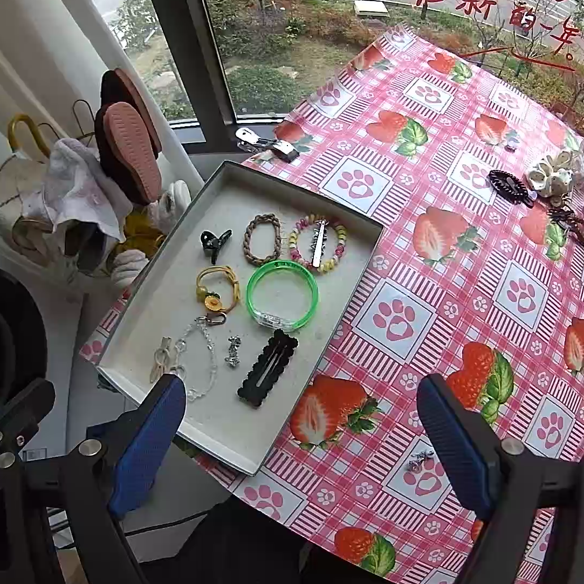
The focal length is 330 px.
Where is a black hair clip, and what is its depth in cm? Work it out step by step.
Pixel: (267, 367)
Opposite edges: (246, 402), (288, 335)
Size in the image = √((288 - 246)² + (402 - 335)²) = 79 px
Real size ≈ 8.3 cm
Distance from the camera = focal length × real size / size in the image = 330 × 8.3 / 79 = 34.7 cm
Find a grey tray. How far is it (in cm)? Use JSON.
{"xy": [146, 310], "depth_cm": 36.4}
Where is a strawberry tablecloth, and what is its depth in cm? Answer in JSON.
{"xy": [497, 300], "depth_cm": 35.2}
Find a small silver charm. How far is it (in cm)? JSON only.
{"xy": [419, 459], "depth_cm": 30.6}
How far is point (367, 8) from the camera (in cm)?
60.4
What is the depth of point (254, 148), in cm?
45.8
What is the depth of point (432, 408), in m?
0.103
